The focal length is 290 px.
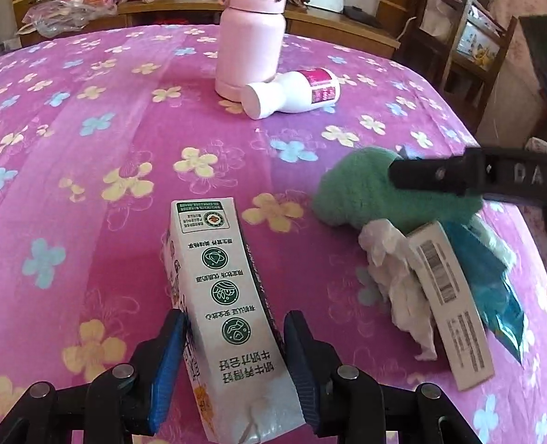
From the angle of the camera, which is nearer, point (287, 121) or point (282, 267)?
point (282, 267)

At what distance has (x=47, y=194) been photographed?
7.23 inches

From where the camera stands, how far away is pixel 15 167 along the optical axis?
194 mm

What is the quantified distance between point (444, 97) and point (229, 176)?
4.484ft

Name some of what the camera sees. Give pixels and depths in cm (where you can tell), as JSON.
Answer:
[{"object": "pink flowered tablecloth", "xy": [52, 155], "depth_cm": 21.1}, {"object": "blue wrapper", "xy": [495, 300]}, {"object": "green fuzzy cloth", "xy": [360, 192], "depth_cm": 17.9}, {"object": "pink flask", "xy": [250, 29], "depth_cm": 23.6}, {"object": "white bottle", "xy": [294, 94], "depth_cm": 27.9}, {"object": "cluttered shelf", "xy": [145, 6]}]

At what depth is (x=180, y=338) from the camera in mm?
99

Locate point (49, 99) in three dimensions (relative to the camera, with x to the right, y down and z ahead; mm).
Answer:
(-287, -175, 271)

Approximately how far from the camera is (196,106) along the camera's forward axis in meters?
0.288

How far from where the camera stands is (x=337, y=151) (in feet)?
0.925

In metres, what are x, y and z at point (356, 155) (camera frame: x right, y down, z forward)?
(0.057, -0.046, 0.189)

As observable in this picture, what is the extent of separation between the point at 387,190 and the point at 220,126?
174 millimetres

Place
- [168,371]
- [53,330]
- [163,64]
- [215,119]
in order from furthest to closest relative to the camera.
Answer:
[163,64], [215,119], [53,330], [168,371]

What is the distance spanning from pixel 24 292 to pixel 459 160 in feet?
0.865

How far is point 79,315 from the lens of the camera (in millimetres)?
137

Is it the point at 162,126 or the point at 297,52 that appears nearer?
the point at 162,126

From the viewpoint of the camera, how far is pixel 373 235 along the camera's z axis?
16.0 centimetres

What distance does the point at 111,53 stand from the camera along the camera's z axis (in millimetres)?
377

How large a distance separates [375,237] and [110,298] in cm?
16.1
